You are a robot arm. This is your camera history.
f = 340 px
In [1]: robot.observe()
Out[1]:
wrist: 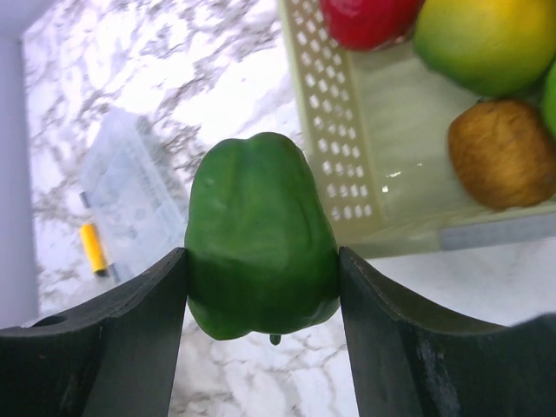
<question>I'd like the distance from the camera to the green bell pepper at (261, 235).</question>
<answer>13.1 cm</answer>
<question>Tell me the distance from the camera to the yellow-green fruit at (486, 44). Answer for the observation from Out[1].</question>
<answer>16.4 cm</answer>
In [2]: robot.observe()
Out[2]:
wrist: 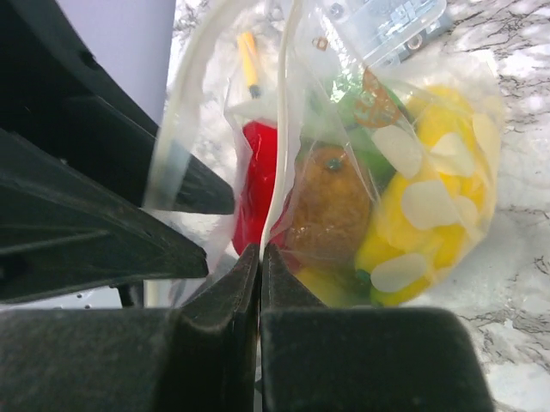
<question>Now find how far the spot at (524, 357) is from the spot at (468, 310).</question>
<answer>4.6 cm</answer>
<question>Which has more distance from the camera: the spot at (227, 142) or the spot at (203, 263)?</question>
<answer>the spot at (227, 142)</answer>
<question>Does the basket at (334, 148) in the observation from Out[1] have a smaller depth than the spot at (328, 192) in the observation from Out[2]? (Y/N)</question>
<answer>N</answer>
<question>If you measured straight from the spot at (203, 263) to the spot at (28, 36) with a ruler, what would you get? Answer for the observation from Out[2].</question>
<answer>10.0 cm</answer>
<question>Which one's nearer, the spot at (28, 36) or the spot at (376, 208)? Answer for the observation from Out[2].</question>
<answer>the spot at (28, 36)</answer>
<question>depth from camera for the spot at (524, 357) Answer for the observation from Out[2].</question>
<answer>24.6 cm</answer>
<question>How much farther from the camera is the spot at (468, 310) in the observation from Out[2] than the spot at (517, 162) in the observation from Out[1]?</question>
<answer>9.3 cm</answer>
